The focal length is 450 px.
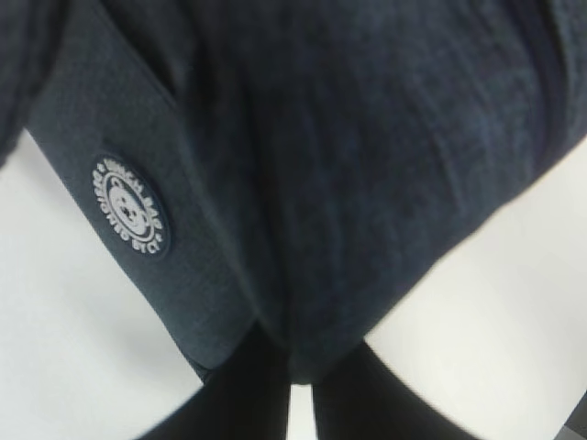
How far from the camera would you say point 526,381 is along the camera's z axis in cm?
27.9

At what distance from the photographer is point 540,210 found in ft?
0.989

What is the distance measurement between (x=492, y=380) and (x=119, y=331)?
218 mm

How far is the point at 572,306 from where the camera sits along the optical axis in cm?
29.6

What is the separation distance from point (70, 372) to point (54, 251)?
6.2cm

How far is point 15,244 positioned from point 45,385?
0.073m

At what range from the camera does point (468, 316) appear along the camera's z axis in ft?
0.915

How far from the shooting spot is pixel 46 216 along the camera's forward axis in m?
0.240

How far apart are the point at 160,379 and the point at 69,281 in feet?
0.227

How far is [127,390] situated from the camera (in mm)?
232

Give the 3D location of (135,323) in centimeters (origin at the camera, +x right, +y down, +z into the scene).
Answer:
(-8.3, 6.2, 23.9)

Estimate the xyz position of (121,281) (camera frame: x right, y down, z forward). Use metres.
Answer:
(-0.092, 0.041, 0.242)

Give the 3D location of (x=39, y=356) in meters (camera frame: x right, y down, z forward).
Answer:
(-0.126, 0.075, 0.227)

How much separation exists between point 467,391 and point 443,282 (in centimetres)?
6.5

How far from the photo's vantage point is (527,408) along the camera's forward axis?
0.277 meters

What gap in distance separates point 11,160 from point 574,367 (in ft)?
1.161

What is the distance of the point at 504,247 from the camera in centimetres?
29.1

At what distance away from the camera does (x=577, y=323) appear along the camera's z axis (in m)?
0.295
